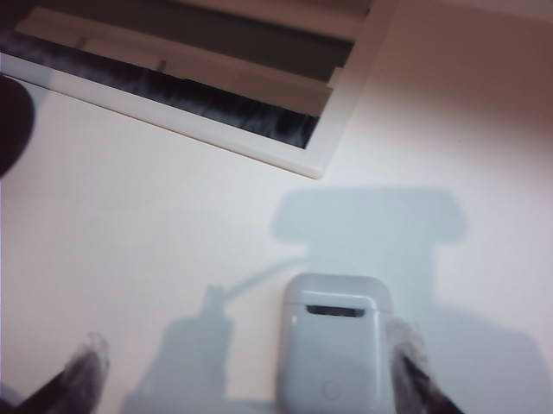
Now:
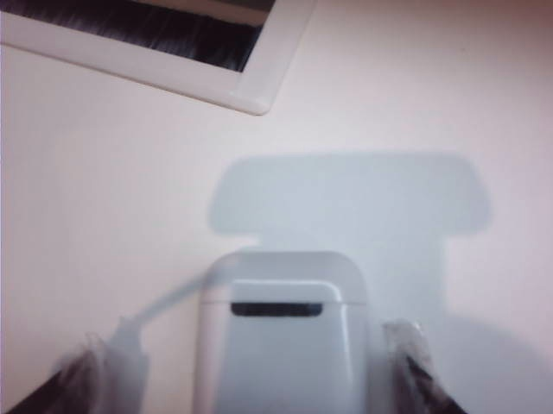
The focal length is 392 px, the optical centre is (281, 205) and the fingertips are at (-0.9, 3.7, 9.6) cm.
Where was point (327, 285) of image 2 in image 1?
[367, 298]
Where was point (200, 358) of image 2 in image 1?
[284, 340]
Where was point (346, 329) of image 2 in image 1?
[377, 328]
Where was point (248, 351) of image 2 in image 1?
[317, 337]
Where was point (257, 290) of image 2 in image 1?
[323, 298]
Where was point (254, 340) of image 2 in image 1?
[321, 330]
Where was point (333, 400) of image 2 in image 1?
[369, 379]
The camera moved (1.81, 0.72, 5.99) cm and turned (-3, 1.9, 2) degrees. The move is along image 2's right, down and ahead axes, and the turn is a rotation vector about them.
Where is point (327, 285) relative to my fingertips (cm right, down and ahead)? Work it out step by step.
Match in image 1: (367, 298)
Lens distortion: small
Corrected for the turn = (367, 298) rotated by (3, -1.9, -2) degrees = (355, 273)
Shift in x = 355 − 327 = 28 px
Pixels from centre = 355 − 281 = 74 px
Depth = (focal length × move right − pixels from centre × move ahead) / shift = (392 × 1.81 − 74 × 5.99) / 28 = (709.52 − 443.26) / 28 = 266.26 / 28 = 9.5 cm
Right of the camera = (x − centre x) × depth / focal length = (327 − 281) × 9.5 / 392 = 1.1 cm
Down from the camera = (y − centre y) × depth / focal length = (285 − 205) × 9.5 / 392 = 1.9 cm
From the fingertips = (right, down, depth) − fingertips = (1.1, 1.9, 9.5) − (-0.9, 3.7, 9.6) = (2.0, -1.8, -0.1) cm
Between the fingers? maybe
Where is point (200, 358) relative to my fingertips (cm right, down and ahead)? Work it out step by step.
Match in image 1: (284, 340)
Lens distortion: small
Corrected for the turn = (284, 340) rotated by (3, -1.9, -2) degrees = (275, 317)
Shift in x = 275 − 200 = 75 px
Pixels from centre = 275 − 281 = -6 px
Depth = (focal length × move right − pixels from centre × move ahead) / shift = (392 × 1.81 − (-6) × 5.99) / 75 = (709.52 − (-35.94)) / 75 = 745.46 / 75 = 9.9 cm
Right of the camera = (x − centre x) × depth / focal length = (200 − 281) × 9.9 / 392 = -2.0 cm
Down from the camera = (y − centre y) × depth / focal length = (358 − 205) × 9.9 / 392 = 3.9 cm
From the fingertips = (right, down, depth) − fingertips = (-2.0, 3.9, 9.9) − (-0.9, 3.7, 9.6) = (-1.1, 0.2, 0.3) cm
Between the fingers? yes
